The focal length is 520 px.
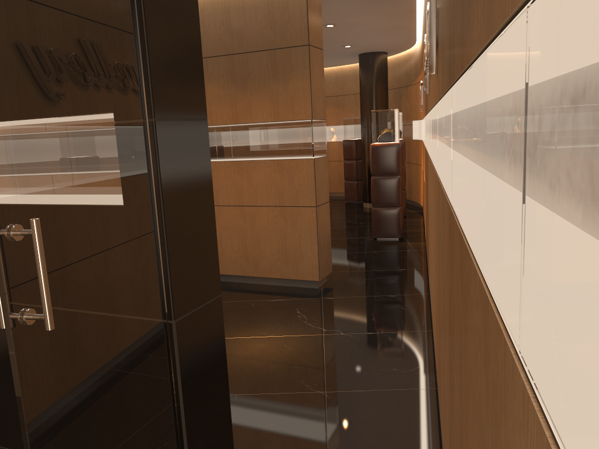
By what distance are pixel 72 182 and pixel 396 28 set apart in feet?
25.5

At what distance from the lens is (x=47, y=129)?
1559mm

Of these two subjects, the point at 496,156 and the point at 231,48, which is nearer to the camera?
the point at 496,156

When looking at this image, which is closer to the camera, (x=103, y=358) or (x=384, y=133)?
(x=103, y=358)

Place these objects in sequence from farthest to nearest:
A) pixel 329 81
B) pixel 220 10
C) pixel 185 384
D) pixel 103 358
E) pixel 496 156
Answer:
pixel 329 81, pixel 220 10, pixel 185 384, pixel 103 358, pixel 496 156

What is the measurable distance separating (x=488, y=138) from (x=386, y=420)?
2.61 meters

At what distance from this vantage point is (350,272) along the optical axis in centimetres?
637

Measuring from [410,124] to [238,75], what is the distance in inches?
253

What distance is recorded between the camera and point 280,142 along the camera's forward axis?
5.60m

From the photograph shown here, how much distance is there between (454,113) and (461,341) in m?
0.71

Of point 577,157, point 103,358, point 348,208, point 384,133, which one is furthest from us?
point 348,208

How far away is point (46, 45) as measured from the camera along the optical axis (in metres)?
1.56

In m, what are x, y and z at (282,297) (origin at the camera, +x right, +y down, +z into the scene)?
(-0.18, 0.78, 5.54)

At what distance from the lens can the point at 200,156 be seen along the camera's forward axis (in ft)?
8.04

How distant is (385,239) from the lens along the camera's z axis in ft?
26.8

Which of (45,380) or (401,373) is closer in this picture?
(45,380)

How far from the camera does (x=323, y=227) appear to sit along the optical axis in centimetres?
577

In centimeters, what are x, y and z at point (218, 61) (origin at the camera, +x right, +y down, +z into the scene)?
(-89, -179, 571)

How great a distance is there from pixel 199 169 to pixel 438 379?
190 cm

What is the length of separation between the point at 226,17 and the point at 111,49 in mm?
4022

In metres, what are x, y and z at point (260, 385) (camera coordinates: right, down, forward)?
(-0.28, 1.13, 3.63)

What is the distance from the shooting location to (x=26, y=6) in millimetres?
1478

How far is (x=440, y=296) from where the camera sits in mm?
2739
